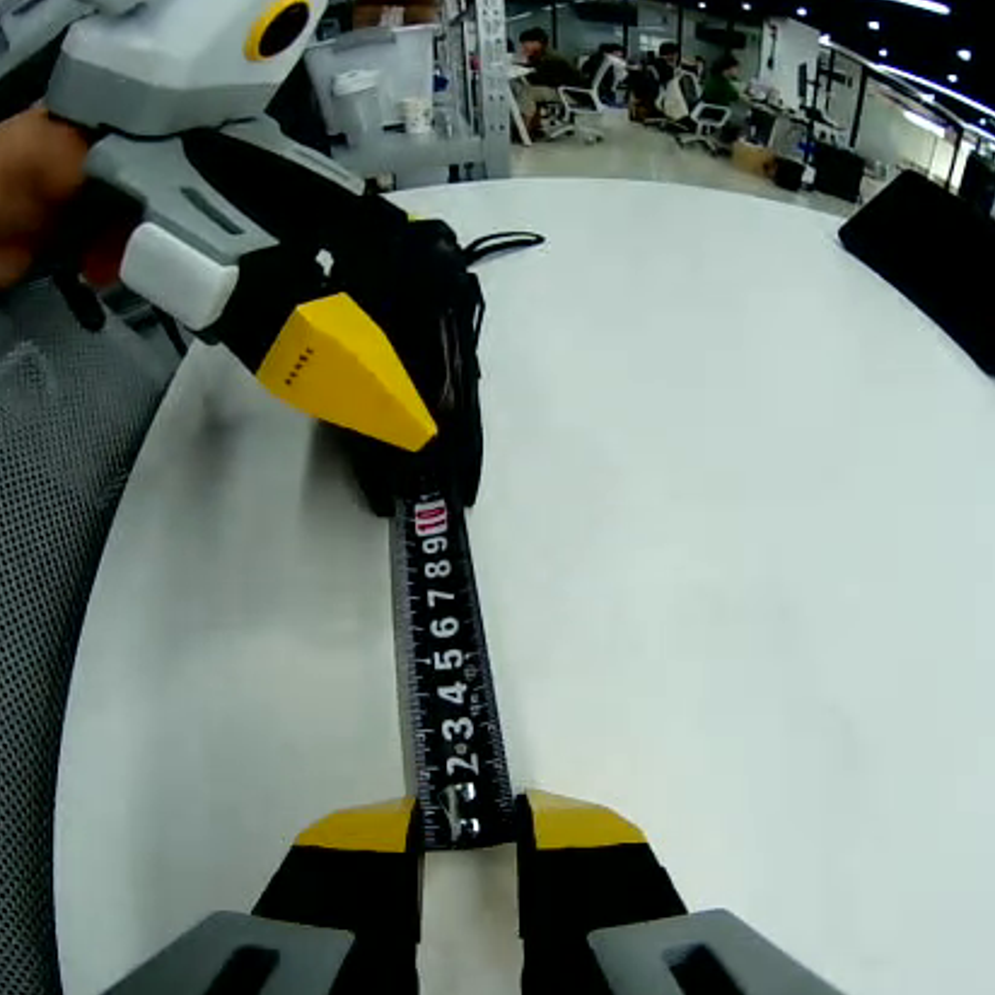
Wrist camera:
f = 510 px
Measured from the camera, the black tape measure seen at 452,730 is 12.5 cm away.
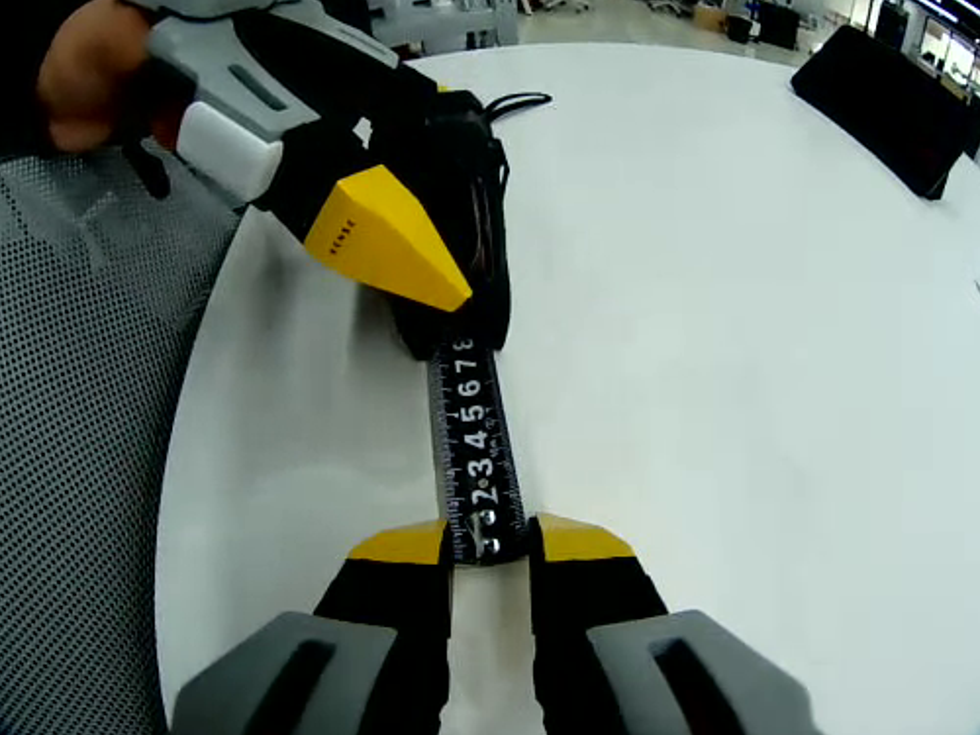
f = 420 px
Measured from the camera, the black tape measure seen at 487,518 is 11.4 cm away.
